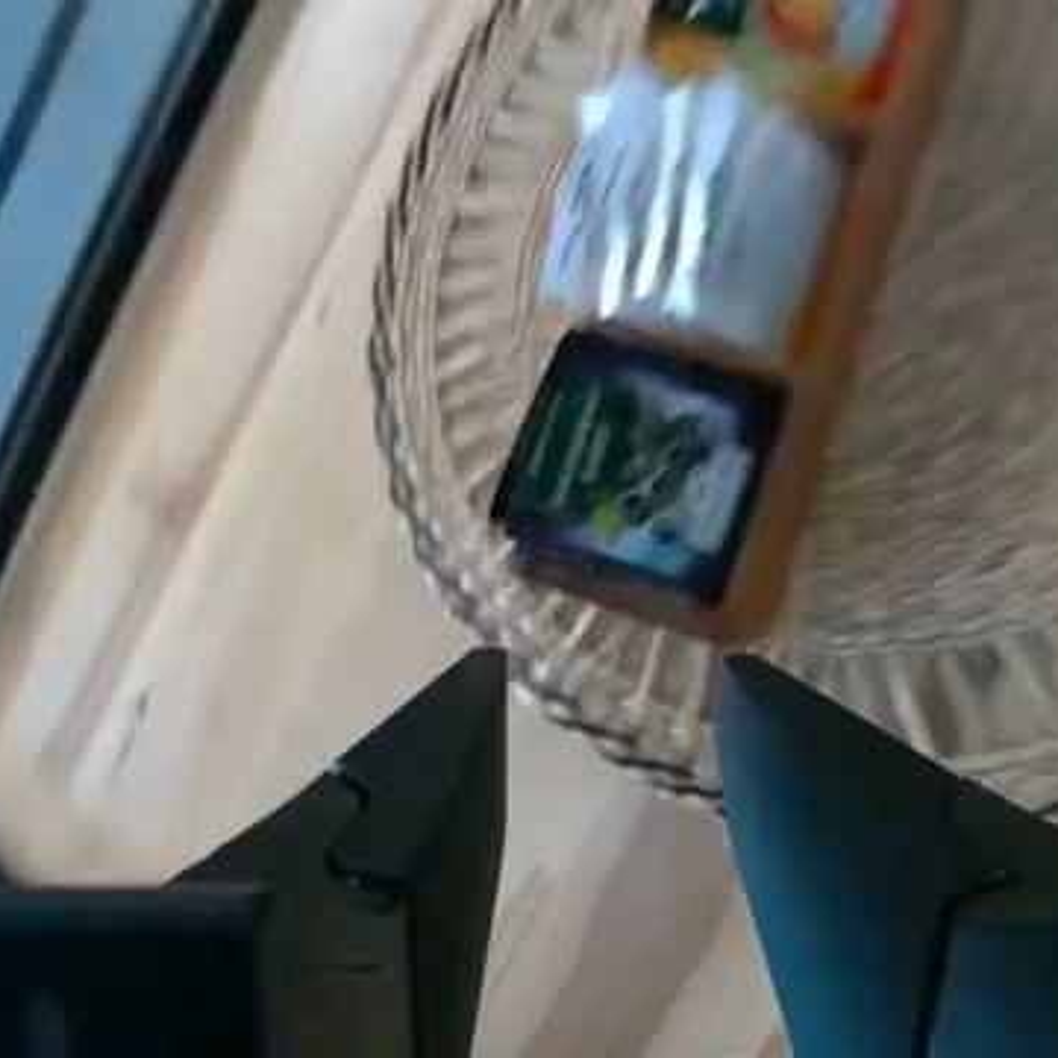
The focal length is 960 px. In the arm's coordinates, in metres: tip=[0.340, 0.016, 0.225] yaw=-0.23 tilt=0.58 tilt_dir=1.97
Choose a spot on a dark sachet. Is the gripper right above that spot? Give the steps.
Dark sachet: pixel (630, 468)
Where the gripper would land: (816, 662)
Offset right in the picture ≈ -0.047 m
Offset up in the picture ≈ 0.059 m
Picture right, in the arm's axes = (cos(yaw), sin(yaw)) = (cos(-0.23), sin(-0.23)) = (0.974, -0.228)
Picture up, in the arm's axes = (-sin(yaw), cos(yaw)) = (0.228, 0.974)
Move = offset right × picture right + offset up × picture up = -0.047 × (0.974, -0.228) + 0.059 × (0.228, 0.974) = (-0.032, 0.068) m
Target = tip + move = (0.340, 0.016) + (-0.032, 0.068) = (0.308, 0.084) m
Distance to move = √((-0.032)² + 0.068²) = 0.075 m
Lined up (within 0.02 m)? 0.075 ≥ 0.02, so no
